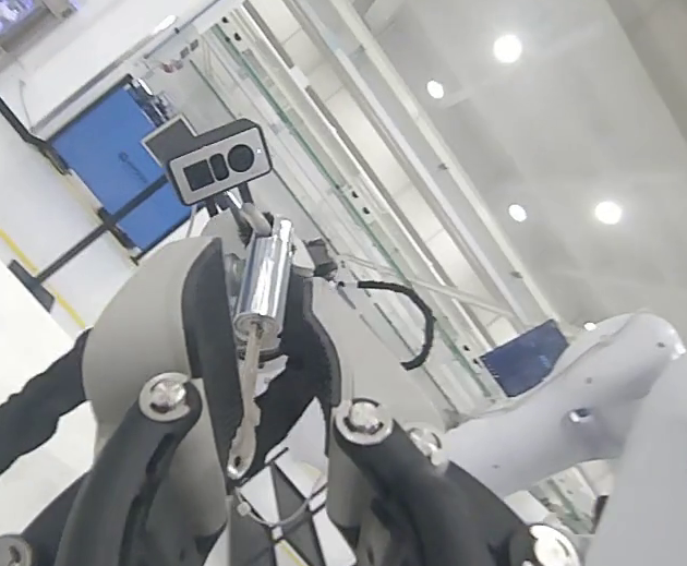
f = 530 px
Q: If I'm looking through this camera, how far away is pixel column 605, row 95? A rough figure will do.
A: I'd estimate 15 ft.
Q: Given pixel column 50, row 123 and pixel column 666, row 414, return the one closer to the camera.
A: Pixel column 666, row 414, I think.
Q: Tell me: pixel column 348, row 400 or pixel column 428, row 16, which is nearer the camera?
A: Pixel column 348, row 400 is closest.
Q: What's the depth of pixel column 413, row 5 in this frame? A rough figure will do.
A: About 17 ft.
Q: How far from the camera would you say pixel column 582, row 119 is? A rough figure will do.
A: About 16 ft from the camera.
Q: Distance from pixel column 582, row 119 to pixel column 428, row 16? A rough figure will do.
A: Just about 6 ft.
